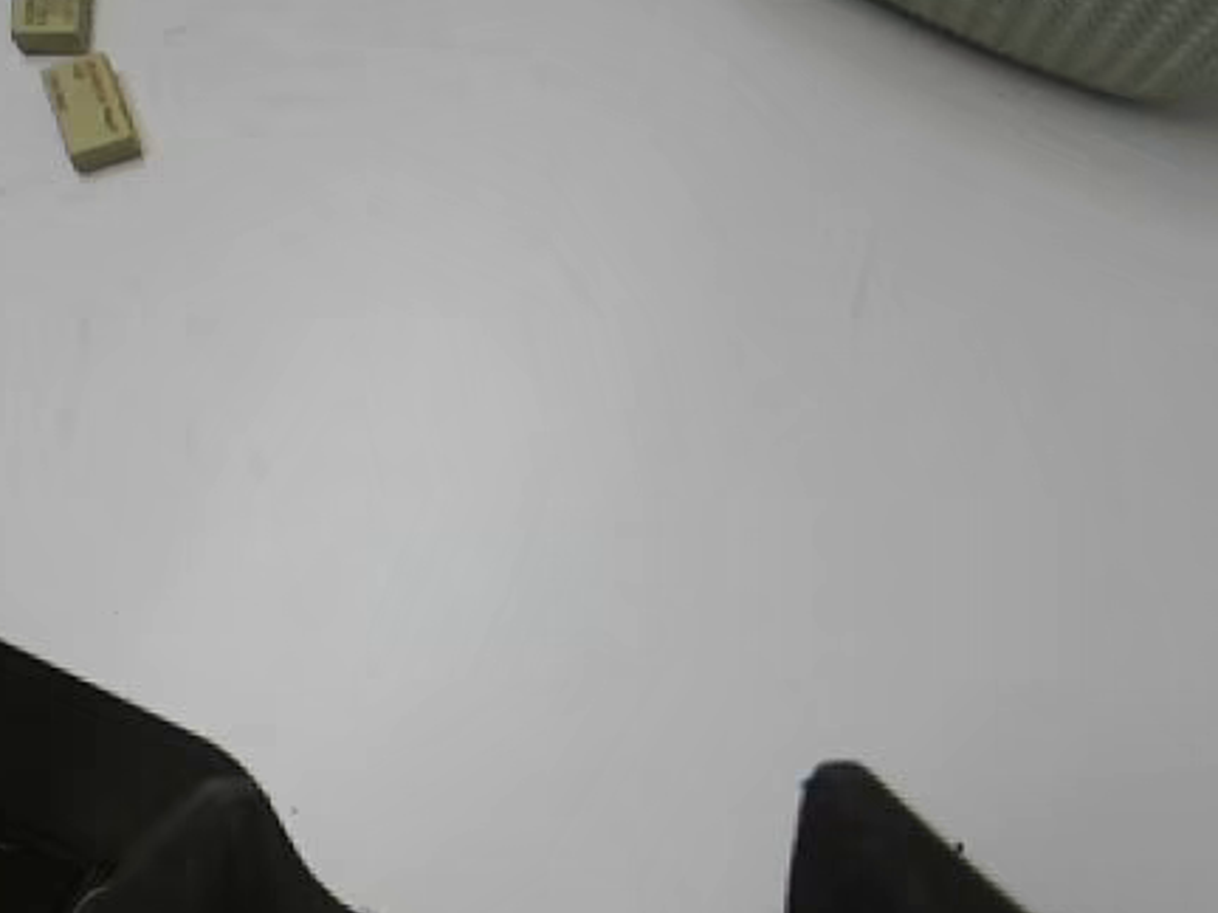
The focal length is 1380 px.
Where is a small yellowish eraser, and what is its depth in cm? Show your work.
Location: (85, 97)
Edge pixels: (75, 59), (110, 163)
Size in pixels = √((110 − 75)² + (163 − 59)²) = 110 px
Actual size ≈ 3.5 cm
Distance = focal length × actual size ÷ size in pixels = 1380 × 3.5 ÷ 110 = 43.9 cm
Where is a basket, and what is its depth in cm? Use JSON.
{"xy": [1120, 26], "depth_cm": 40.4}
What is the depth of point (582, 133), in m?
0.44
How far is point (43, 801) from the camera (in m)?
1.10
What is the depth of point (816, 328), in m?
0.43
